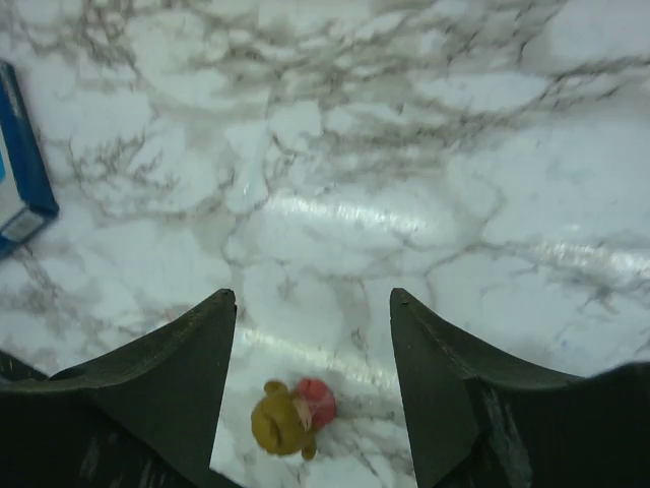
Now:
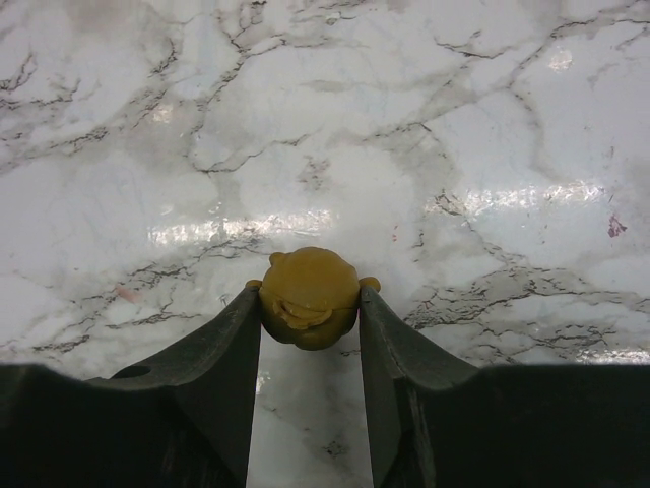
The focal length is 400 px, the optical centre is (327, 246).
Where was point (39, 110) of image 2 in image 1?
[156, 189]
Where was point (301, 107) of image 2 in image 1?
[292, 241]
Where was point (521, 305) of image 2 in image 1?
[380, 424]
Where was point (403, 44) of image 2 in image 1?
[366, 221]
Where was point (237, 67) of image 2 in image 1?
[264, 202]
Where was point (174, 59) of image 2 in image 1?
[231, 183]
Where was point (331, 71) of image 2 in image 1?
[317, 224]
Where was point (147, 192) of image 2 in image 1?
[196, 262]
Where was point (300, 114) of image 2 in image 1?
[290, 246]
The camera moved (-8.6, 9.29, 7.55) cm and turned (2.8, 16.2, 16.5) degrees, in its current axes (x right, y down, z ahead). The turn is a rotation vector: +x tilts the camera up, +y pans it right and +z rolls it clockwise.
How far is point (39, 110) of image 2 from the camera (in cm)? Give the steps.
Match in image 1: (156, 189)
Lens distortion: small
Corrected for the turn = (156, 189) rotated by (-2.8, -16.2, -16.5) degrees = (-7, 278)
Parallax in y = 278 − 110 = 168 px
Pixels from centre = 278 − 246 = 32 px
Depth = (focal length × move down − pixels from centre × move ahead) ÷ parallax = (400 × 9.29 − 32 × 7.55) ÷ 168 = (3716 − 241.6) ÷ 168 = 3474.4 ÷ 168 = 20.7 cm
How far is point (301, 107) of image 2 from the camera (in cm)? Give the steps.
Match in image 1: (292, 241)
Lens distortion: small
Corrected for the turn = (292, 241) rotated by (-2.8, -16.2, -16.5) degrees = (176, 289)
Parallax in y = 289 − 107 = 182 px
Pixels from centre = 289 − 246 = 43 px
Depth = (focal length × move down − pixels from centre × move ahead) ÷ parallax = (400 × 9.29 − 43 × 7.55) ÷ 182 = (3716 − 324.65) ÷ 182 = 3391.35 ÷ 182 = 18.6 cm
